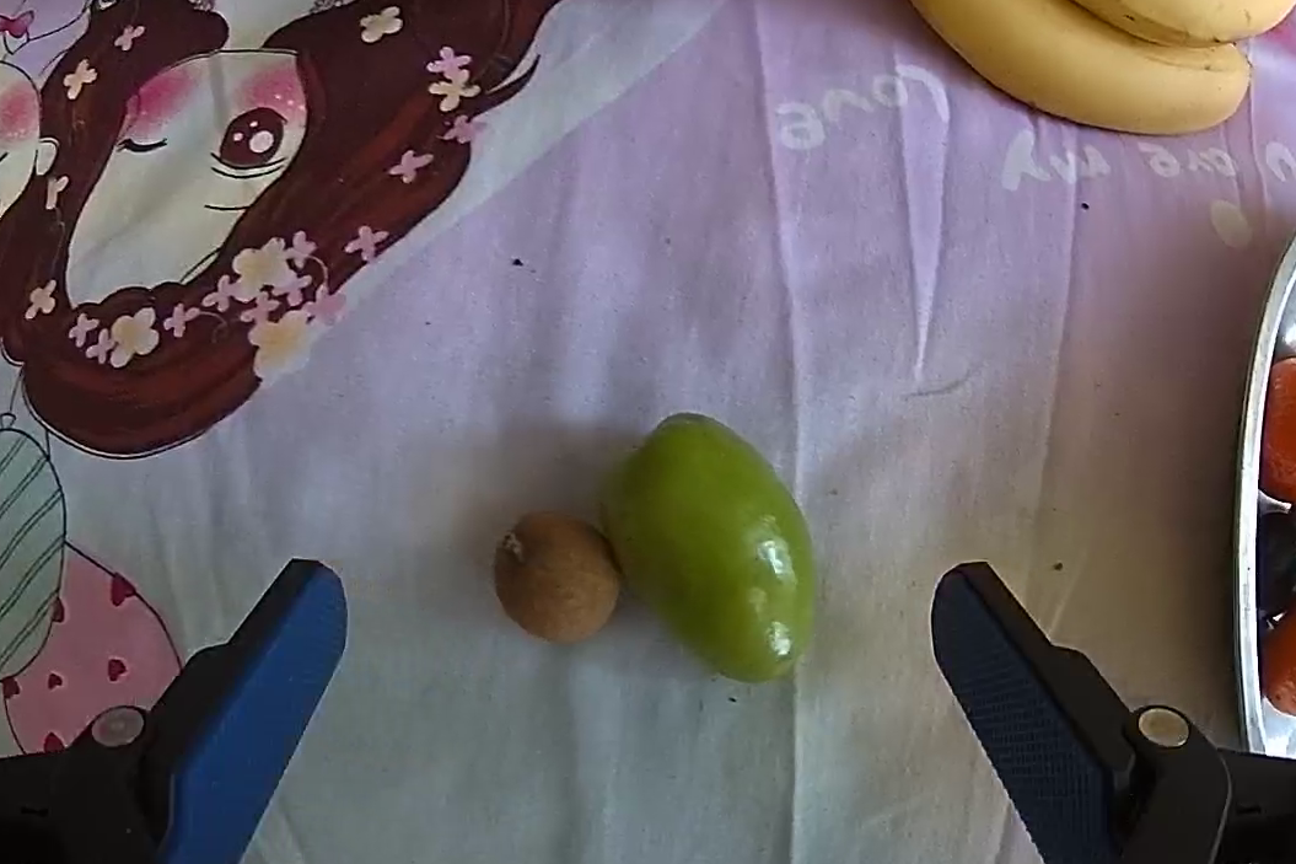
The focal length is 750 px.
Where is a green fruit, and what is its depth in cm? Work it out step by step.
Position in the image: (713, 549)
Edge pixels: (656, 611), (789, 489)
Span in the image = sqrt((789 - 656)^2 + (611 - 489)^2) = 180 px
True span ≈ 3.4 cm
Depth = focal length * true span / span in the image = 750 * 3.4 / 180 = 14.2 cm
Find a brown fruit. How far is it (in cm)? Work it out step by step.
Position in the image: (555, 577)
Edge pixels: (495, 557), (619, 598)
Span in the image = sqrt((619 - 495)^2 + (598 - 557)^2) = 131 px
True span ≈ 2.5 cm
Depth = focal length * true span / span in the image = 750 * 2.5 / 131 = 14.3 cm
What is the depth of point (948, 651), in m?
0.108
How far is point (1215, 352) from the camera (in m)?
0.171
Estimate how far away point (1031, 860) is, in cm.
13.2
